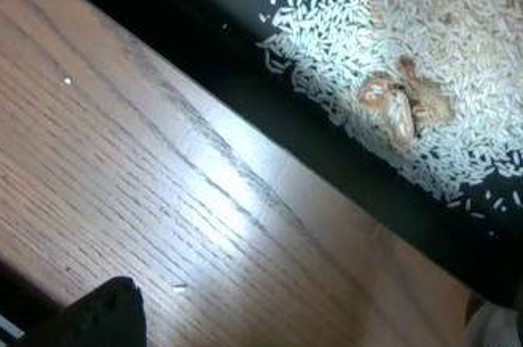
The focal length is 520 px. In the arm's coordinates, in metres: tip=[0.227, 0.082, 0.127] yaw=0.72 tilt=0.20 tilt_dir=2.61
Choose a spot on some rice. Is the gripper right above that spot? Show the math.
Rice: at (482, 40)
Where the gripper would land: (344, 115)
Error right in the picture ≈ 0.055 m
Error up in the picture ≈ 0.034 m
Picture right, in the arm's axes = (cos(yaw), sin(yaw)) = (cos(0.72), sin(0.72)) = (0.752, 0.659)
Picture up, in the arm's axes = (-sin(yaw), cos(yaw)) = (-0.659, 0.752)
Move = error right × picture right + error up × picture up = 0.055 × (0.752, 0.659) + 0.034 × (-0.659, 0.752) = (0.019, 0.062) m
Goal = tip + move = (0.227, 0.082) + (0.019, 0.062) = (0.246, 0.144) m
Distance to move = √(0.019² + 0.062²) = 0.065 m
Lined up (within 0.02 m)? 0.065 ≥ 0.02, so no
